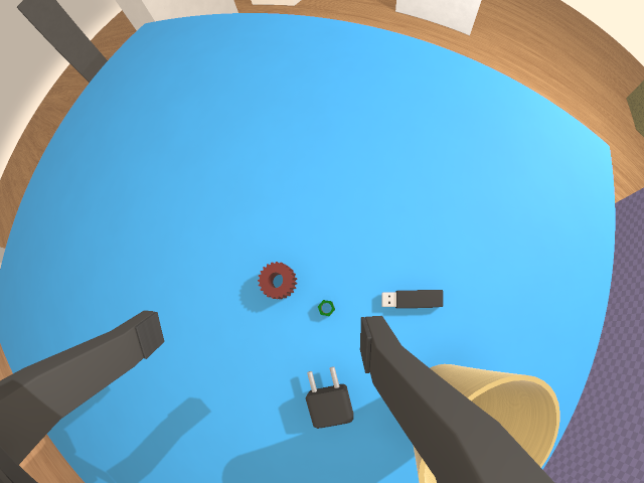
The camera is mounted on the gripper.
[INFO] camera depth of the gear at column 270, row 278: 22.5 centimeters
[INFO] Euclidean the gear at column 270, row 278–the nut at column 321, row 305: 4.9 centimeters
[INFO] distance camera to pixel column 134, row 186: 28.1 centimeters
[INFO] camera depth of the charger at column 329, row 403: 18.6 centimeters
